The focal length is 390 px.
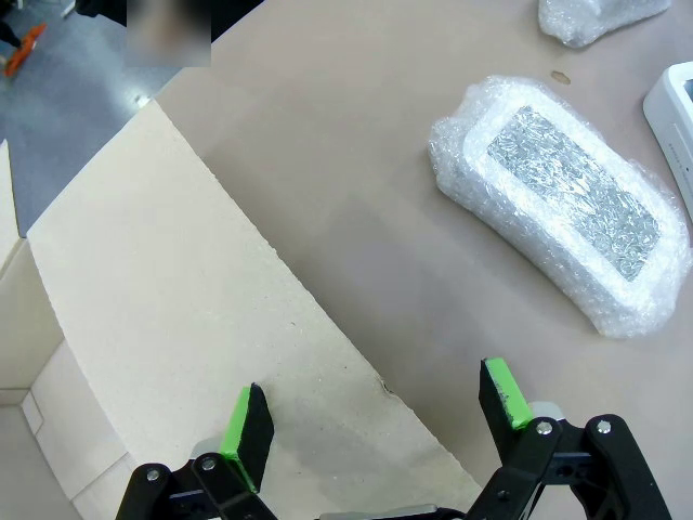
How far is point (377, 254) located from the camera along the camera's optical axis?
20.1 cm

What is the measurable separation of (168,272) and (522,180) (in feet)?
0.52

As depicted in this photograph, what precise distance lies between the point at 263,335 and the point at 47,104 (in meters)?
2.02

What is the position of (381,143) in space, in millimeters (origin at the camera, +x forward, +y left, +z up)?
(207, -16, 73)

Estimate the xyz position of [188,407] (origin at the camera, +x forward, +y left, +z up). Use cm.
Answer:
(13.8, 6.4, -5.1)

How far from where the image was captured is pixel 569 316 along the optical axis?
185 millimetres

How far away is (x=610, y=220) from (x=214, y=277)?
0.17 meters

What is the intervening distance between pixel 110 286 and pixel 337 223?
0.12m

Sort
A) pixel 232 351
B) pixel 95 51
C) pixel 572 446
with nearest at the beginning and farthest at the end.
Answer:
pixel 572 446 < pixel 232 351 < pixel 95 51

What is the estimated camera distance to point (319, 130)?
0.21 m

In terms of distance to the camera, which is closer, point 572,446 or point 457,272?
point 572,446

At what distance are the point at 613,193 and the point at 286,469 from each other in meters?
0.18

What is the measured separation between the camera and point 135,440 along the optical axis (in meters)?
0.14

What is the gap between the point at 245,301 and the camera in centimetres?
14.3

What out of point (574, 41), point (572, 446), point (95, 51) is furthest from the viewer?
point (95, 51)

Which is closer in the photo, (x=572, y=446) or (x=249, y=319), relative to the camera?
(x=572, y=446)

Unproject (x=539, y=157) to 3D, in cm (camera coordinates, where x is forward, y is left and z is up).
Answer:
(15.8, -8.5, 5.4)

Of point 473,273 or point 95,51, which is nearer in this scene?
point 473,273

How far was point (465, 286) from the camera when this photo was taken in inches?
7.62

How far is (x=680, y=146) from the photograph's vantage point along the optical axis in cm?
17.5

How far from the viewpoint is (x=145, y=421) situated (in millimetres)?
140

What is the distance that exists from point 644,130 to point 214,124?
0.28 m

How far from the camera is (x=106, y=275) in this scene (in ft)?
0.50
